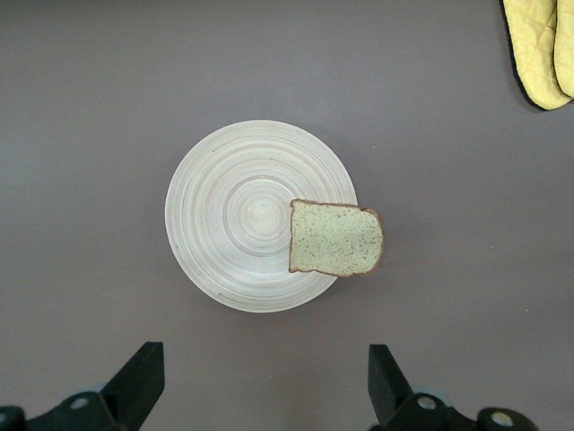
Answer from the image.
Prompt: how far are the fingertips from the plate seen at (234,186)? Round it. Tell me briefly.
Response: Straight-line range from the fingertips to the plate: 42 cm.

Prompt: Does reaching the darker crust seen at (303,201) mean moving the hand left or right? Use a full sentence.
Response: Measured against the claw, the darker crust seen at (303,201) lies right.

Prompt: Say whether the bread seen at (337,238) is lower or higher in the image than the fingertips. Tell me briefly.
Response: In the image, the bread seen at (337,238) appears higher than the fingertips.

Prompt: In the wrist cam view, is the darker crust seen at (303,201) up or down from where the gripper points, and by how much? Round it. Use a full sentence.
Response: On the wrist cam picture, the darker crust seen at (303,201) is away from where the fingers aim, vertically, by 6 cm up.

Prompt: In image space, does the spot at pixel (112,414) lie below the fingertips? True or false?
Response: True.

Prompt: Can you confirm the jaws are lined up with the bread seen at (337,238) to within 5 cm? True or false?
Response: False.

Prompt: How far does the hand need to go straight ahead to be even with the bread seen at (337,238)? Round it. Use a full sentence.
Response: Projected onto the approach axis, the distance from the fingertips to the bread seen at (337,238) comes to 36 cm.

